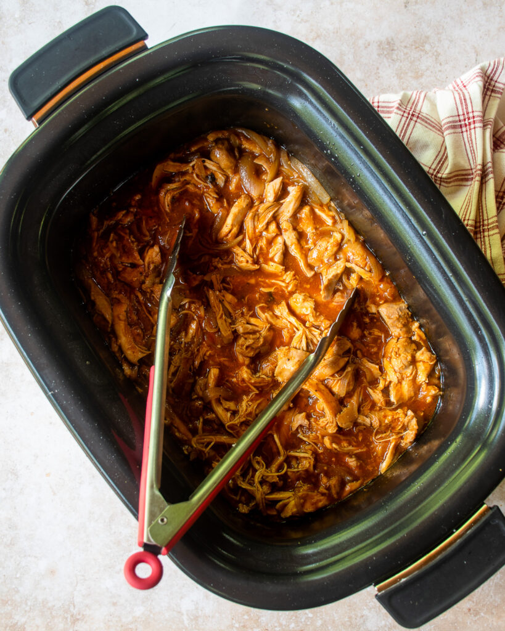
Question: Which has the larger distance to the camera, the black plastic handle at [72, 56] or the red silicone ring at [137, 561]?
Answer: Farther: the black plastic handle

Question: Does the sliced onion at [311, 180] or the red tong handle at [142, 509] sit farther from the camera?
Answer: I'd go with the sliced onion.

Question: How far is the red silicone ring at [137, 561] away from the black plastic handle at [72, 56]?
Answer: Best guess: 0.343 metres.

Question: the depth at pixel [7, 248]?
Answer: I'd say 0.538 metres.

Question: 1 metre — is the metal tongs at [187, 511] closer than that to the camera?
Answer: yes

Question: What depth would a depth sensor at the camera report for pixel [19, 173]?
Answer: Roughly 0.540 metres.

Question: How far does the camera sit from pixel [287, 267]?
Answer: 0.620 metres or so.

